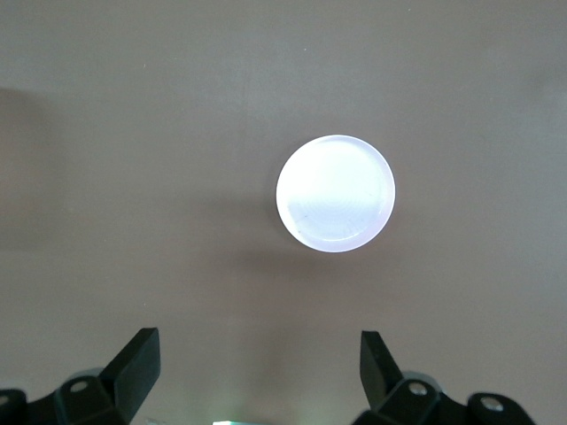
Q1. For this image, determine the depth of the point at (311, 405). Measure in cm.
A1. 63.6 centimetres

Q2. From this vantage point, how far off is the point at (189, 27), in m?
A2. 0.493 metres

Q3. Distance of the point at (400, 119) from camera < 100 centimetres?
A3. yes

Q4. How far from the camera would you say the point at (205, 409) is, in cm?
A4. 63.8 centimetres

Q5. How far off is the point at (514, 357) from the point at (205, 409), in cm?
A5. 57.5 centimetres

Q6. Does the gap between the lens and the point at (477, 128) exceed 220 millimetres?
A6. yes

